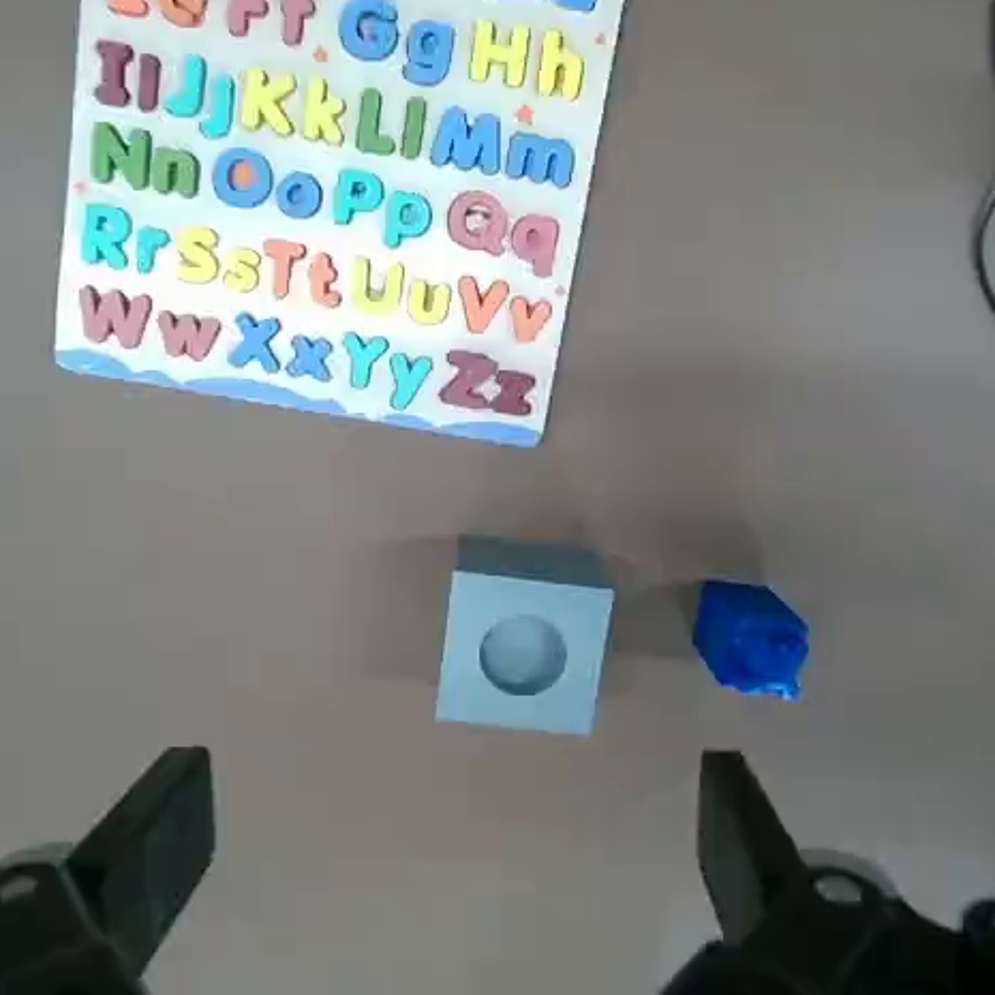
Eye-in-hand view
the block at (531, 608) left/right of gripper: right
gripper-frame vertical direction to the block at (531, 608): down
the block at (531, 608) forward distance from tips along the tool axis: 304 mm
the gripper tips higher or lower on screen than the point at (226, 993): higher
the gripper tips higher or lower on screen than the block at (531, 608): lower
